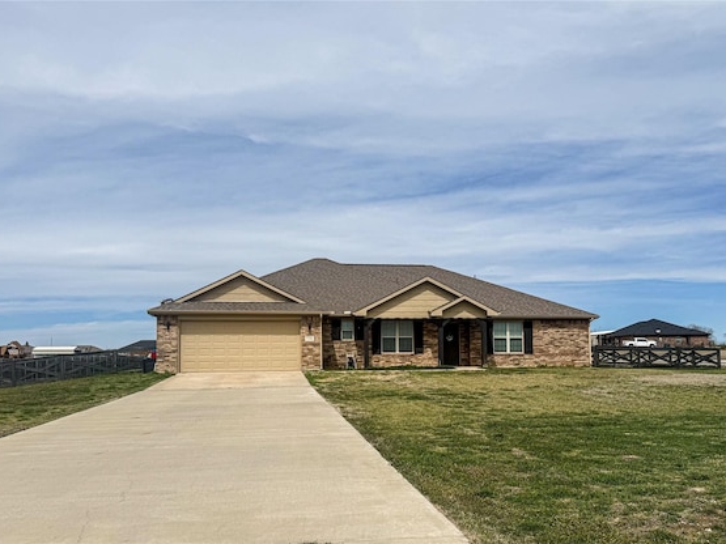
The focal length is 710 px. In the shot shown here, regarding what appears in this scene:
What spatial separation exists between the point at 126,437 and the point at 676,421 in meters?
9.84

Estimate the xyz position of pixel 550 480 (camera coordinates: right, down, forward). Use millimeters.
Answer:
(2104, 2348, 7965)

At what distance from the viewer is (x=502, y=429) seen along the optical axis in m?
12.1

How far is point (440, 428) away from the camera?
40.7 ft

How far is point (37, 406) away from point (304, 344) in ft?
37.3

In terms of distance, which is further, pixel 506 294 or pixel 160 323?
pixel 506 294

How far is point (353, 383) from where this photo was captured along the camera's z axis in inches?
870

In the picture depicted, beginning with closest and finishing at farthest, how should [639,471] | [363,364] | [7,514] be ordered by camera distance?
1. [7,514]
2. [639,471]
3. [363,364]

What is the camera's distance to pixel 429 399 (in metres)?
17.5

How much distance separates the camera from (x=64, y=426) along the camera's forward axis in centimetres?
1373

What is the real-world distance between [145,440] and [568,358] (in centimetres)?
2393

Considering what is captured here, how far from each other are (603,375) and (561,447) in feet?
54.7

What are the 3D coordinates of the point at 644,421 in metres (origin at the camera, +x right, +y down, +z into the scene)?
(5.19, 2.77, 13.03)

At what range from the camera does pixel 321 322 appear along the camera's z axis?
1122 inches

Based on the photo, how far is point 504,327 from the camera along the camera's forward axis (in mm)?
31649

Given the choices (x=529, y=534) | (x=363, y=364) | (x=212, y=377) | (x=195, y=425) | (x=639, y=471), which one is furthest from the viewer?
(x=363, y=364)

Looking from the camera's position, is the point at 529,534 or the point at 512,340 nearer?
the point at 529,534

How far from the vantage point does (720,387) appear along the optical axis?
67.1ft

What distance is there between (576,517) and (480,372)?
21.7 metres

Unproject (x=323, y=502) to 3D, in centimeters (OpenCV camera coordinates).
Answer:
(-40, 234, 724)

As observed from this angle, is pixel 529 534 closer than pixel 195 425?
Yes

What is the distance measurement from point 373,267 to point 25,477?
29.7m

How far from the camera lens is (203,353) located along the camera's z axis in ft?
89.8
